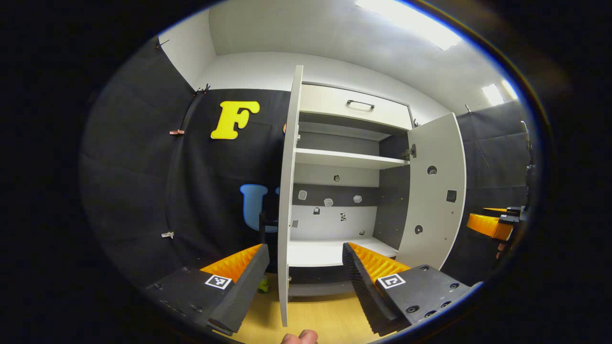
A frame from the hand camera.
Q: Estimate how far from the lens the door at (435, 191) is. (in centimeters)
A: It's roughly 12.1 centimeters from the lens.
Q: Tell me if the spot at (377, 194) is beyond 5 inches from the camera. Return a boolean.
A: True
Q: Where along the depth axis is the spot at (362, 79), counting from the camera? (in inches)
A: It's about 10.7 inches away.
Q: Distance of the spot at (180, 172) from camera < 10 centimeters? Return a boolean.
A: False
